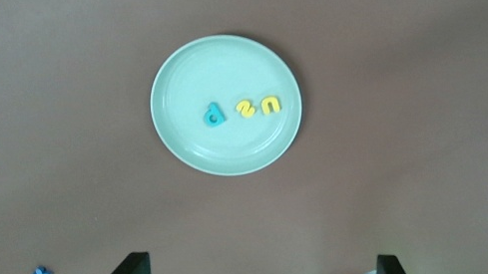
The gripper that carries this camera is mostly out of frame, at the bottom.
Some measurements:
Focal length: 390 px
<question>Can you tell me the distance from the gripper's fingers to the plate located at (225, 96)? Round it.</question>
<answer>38 centimeters</answer>
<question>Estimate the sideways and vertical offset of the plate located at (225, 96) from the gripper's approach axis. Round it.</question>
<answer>left by 8 centimeters / up by 5 centimeters</answer>
